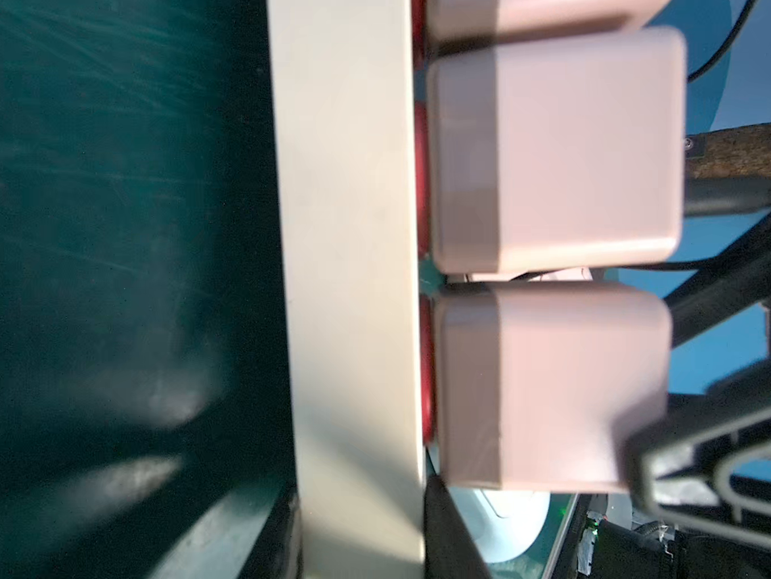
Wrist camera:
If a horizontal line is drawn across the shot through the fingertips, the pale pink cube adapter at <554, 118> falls above it.
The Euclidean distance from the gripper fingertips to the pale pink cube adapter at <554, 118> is 8.6 cm.
